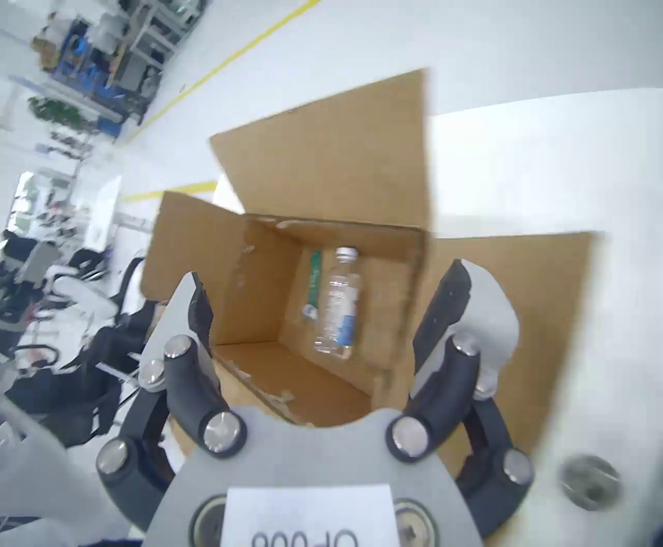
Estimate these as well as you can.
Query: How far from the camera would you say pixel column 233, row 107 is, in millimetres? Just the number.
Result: 2210
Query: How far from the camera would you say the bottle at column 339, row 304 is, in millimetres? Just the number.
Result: 401
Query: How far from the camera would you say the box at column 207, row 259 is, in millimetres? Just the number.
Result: 390
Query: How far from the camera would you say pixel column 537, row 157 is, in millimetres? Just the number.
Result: 295
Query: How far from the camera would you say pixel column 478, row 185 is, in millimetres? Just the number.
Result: 337
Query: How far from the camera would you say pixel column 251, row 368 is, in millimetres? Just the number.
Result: 378
